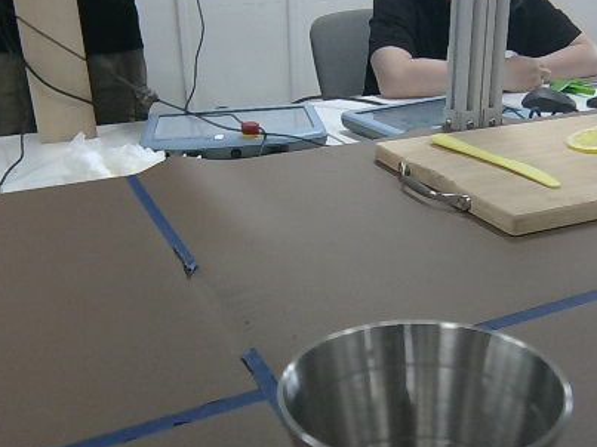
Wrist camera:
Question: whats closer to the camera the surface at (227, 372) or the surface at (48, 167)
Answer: the surface at (227, 372)

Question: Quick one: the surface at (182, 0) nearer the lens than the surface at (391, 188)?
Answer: no

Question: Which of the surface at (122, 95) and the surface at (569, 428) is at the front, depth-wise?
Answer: the surface at (569, 428)

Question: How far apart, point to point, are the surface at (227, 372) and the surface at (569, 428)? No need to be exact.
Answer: 174 mm

